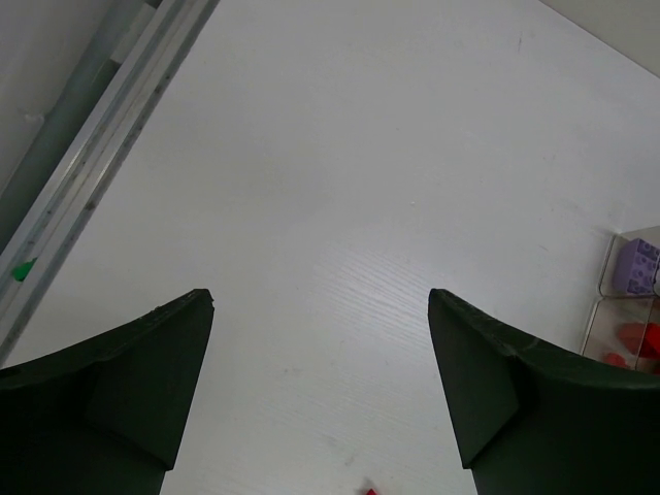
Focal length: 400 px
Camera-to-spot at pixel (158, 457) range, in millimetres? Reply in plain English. I'd estimate 105 millimeters.
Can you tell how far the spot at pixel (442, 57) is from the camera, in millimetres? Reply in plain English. Roughly 423 millimeters from the viewpoint.
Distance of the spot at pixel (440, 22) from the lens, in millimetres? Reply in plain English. Approximately 428 millimeters.
